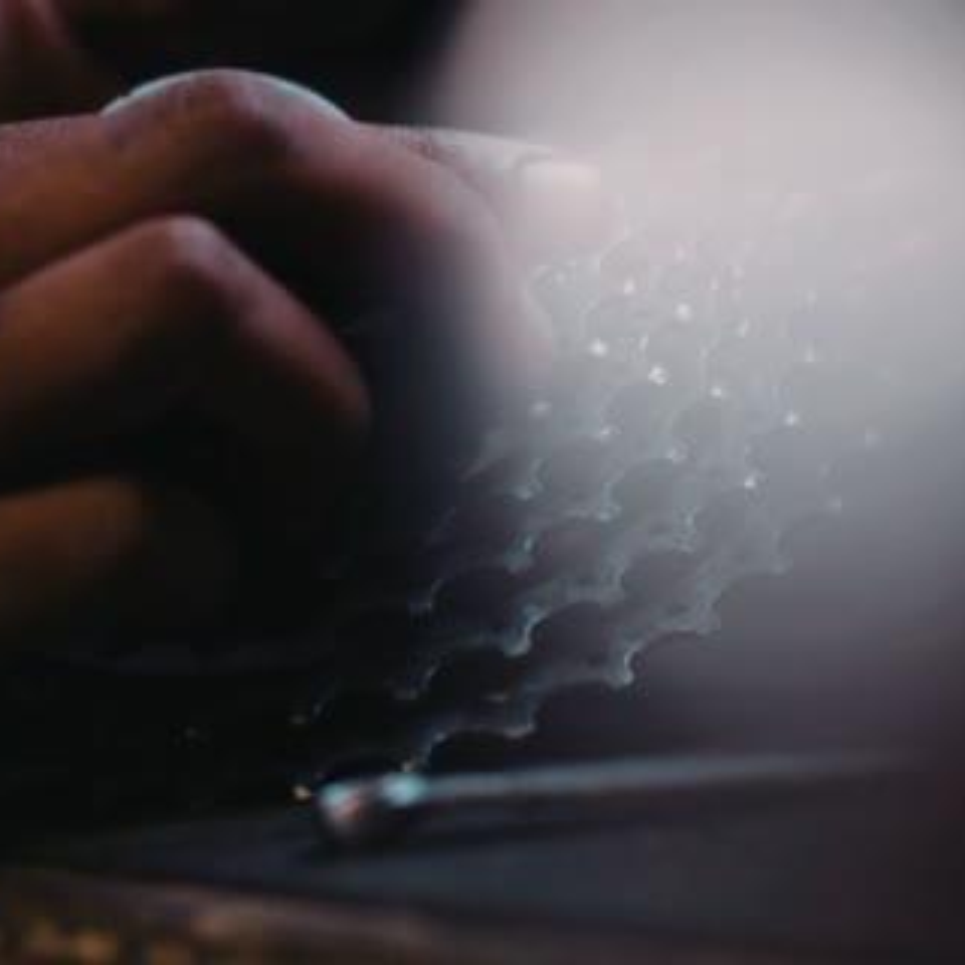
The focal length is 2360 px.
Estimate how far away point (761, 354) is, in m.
0.298
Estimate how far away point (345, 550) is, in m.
0.294
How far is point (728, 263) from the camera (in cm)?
31.1
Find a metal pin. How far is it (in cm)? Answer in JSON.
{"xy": [574, 788], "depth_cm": 24.4}
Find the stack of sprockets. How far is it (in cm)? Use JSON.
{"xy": [499, 559], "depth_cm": 28.6}
